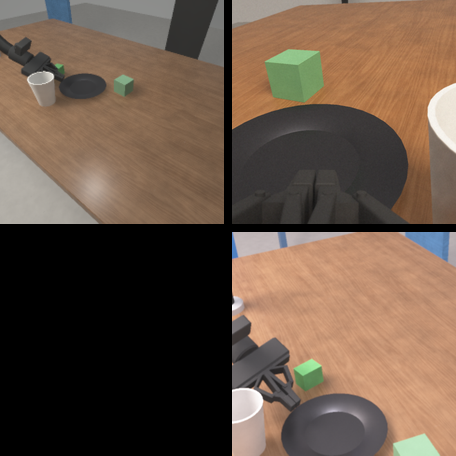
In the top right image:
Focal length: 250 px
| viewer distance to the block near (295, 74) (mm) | 327 |
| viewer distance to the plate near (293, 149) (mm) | 253 |
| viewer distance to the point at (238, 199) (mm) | 198 |
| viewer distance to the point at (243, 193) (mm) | 206 |
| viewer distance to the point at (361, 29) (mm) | 689 |
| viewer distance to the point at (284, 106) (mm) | 342 |
